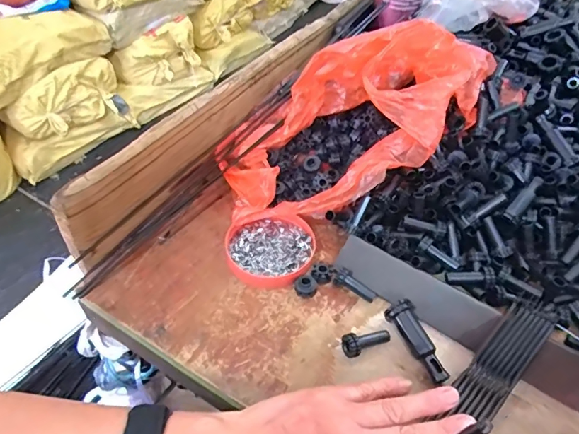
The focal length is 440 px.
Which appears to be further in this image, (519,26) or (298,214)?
(519,26)

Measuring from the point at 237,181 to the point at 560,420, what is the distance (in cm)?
33.1

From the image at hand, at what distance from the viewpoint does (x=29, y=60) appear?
1365 millimetres

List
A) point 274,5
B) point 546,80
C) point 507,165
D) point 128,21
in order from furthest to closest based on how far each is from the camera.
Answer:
point 274,5
point 128,21
point 546,80
point 507,165

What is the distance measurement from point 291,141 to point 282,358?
0.239m

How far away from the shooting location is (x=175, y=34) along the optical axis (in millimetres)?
1690

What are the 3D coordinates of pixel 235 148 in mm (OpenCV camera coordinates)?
(-57, -73, 466)

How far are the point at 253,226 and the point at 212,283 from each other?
70 millimetres

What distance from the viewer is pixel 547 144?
45.9cm

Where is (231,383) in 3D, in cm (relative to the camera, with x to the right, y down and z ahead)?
(-4.3, 12.5, 33.1)

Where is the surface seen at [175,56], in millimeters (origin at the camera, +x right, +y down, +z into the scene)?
(-455, -644, 1770)

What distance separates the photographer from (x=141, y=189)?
1.319 feet

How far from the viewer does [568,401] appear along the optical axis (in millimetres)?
331

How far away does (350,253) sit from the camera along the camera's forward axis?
400mm

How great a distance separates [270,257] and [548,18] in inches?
20.63

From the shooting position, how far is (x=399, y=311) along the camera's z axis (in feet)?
1.168

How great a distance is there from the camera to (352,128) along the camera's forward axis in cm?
50.9

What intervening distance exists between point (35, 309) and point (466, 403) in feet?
3.829

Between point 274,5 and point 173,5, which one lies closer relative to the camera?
point 173,5

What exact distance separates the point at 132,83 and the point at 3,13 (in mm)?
457

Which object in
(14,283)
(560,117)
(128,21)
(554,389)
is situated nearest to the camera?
(554,389)

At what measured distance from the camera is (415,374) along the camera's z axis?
1.135ft

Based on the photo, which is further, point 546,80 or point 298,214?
point 546,80
